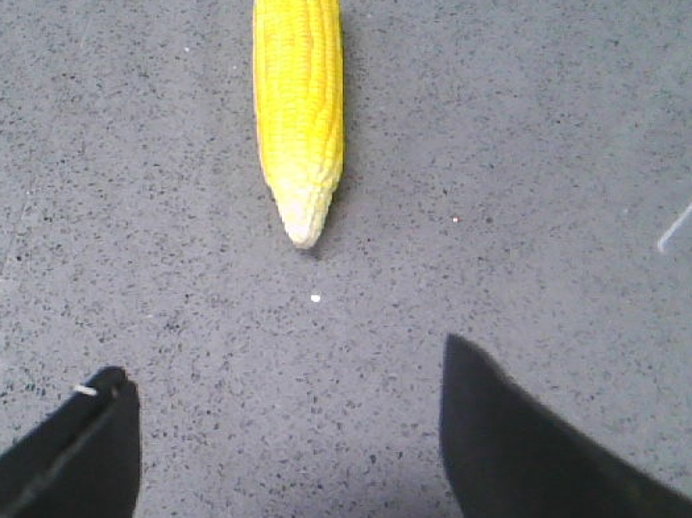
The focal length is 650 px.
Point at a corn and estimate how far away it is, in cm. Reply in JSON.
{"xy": [299, 88], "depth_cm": 32.3}
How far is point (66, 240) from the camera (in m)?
0.319
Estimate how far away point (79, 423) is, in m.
0.091
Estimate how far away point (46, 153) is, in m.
0.349
